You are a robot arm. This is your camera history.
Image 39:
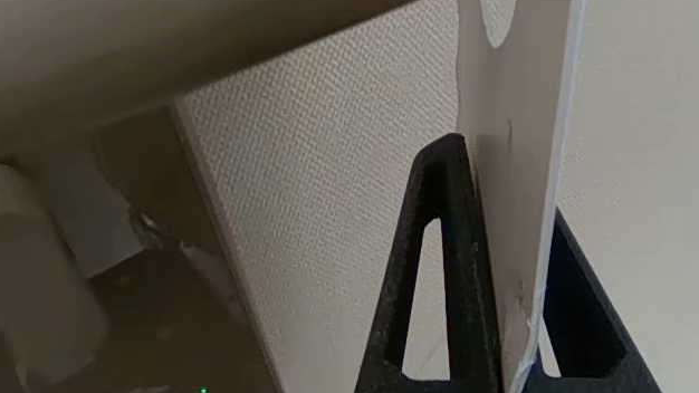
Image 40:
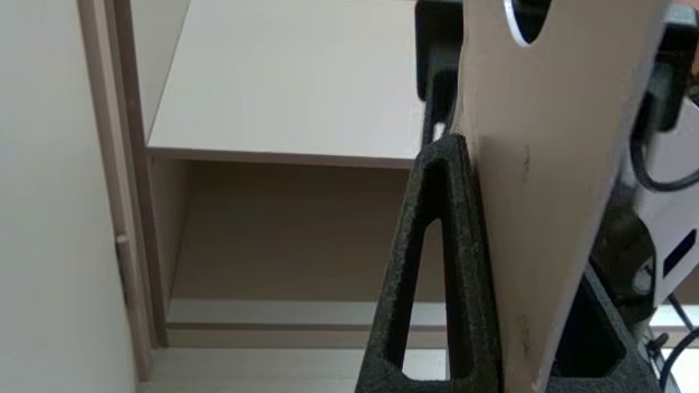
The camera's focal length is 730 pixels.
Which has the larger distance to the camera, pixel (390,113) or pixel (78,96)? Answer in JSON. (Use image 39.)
{"estimate": "pixel (390,113)"}
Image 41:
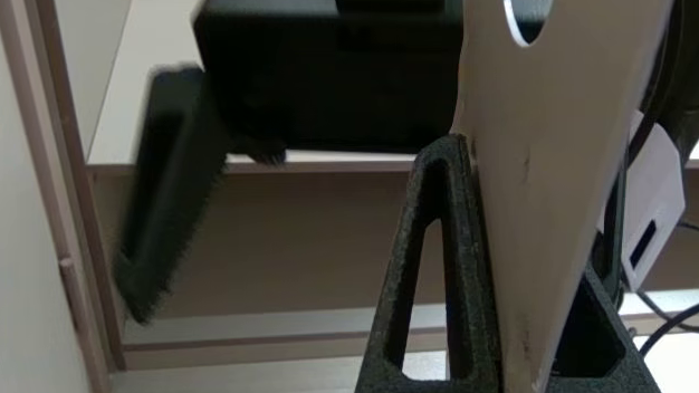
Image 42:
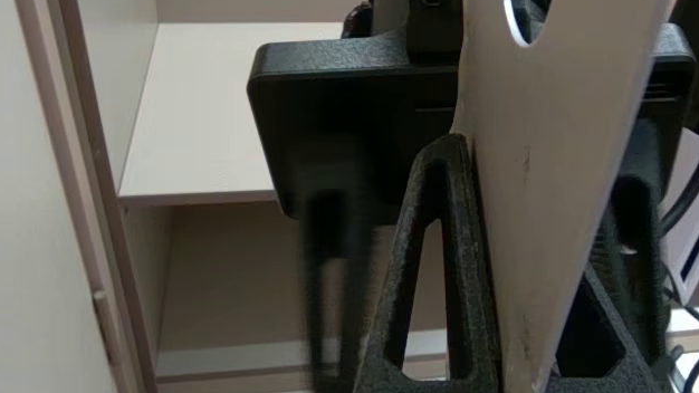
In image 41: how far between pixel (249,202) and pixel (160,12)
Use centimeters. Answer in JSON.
{"estimate_cm": 37.4}
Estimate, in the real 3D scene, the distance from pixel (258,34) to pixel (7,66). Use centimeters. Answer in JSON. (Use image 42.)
{"estimate_cm": 72.1}
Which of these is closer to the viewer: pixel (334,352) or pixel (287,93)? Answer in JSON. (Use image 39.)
{"estimate": "pixel (287,93)"}
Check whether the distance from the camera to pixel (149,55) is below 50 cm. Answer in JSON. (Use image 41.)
{"estimate": false}
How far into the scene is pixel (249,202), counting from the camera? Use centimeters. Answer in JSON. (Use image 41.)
{"estimate_cm": 138.5}
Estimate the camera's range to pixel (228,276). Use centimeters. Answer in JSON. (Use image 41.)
{"estimate_cm": 125.6}
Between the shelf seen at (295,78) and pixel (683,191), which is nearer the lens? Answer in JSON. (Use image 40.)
{"estimate": "pixel (683,191)"}
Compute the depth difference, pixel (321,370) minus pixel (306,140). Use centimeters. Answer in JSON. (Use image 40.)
{"estimate_cm": 16.1}
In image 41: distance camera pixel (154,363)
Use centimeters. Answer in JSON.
{"estimate_cm": 116.2}
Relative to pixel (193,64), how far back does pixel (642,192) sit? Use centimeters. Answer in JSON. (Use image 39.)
{"estimate_cm": 22.5}
